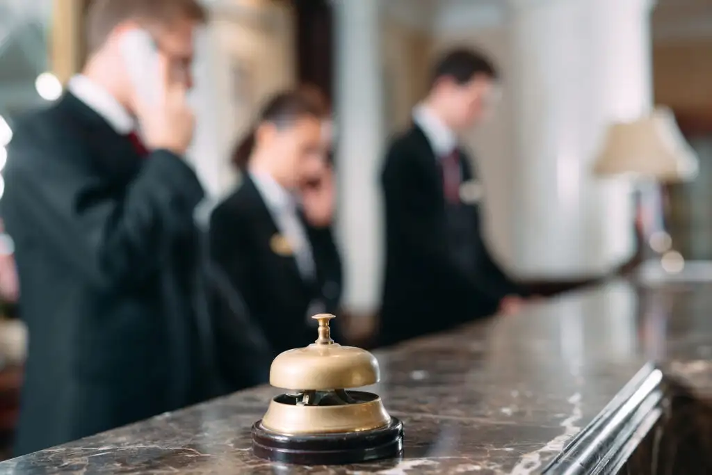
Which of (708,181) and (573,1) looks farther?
(708,181)

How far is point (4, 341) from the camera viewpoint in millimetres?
3742

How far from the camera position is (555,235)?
652 centimetres

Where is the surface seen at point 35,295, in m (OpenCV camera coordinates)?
(-0.67, 0.12, 1.91)

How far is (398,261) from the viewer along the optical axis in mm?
3895

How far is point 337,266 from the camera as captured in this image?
3.34 m

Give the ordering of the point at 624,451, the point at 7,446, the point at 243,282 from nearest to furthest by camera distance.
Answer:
the point at 624,451 < the point at 243,282 < the point at 7,446

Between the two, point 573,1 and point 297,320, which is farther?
point 573,1

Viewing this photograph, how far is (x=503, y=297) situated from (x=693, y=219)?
7445mm

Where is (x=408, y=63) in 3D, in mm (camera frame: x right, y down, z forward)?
(462, -1528, 8000)

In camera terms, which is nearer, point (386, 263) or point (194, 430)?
point (194, 430)

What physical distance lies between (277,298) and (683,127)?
8.18 meters

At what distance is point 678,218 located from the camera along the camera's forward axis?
10.7m

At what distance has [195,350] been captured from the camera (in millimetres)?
2090

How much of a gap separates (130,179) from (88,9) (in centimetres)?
251

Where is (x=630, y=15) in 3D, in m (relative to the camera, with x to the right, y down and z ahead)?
(1.89, -1.53, 6.26)

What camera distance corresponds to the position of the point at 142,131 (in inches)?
82.4

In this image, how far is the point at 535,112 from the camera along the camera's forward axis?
262 inches

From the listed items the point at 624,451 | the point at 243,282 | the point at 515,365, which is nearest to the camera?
the point at 624,451

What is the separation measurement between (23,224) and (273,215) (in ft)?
3.58

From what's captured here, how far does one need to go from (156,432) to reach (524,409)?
454mm

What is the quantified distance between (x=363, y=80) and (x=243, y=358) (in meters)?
4.92

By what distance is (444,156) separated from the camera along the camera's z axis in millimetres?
4031
